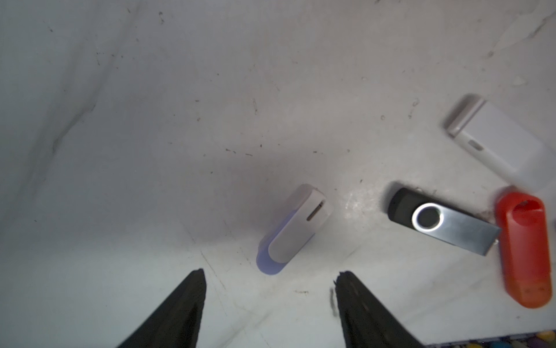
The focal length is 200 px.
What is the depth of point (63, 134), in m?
0.131
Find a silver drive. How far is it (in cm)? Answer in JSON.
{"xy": [460, 230], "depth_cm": 10.3}
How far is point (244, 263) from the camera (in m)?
0.134
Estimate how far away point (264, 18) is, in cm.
10.2
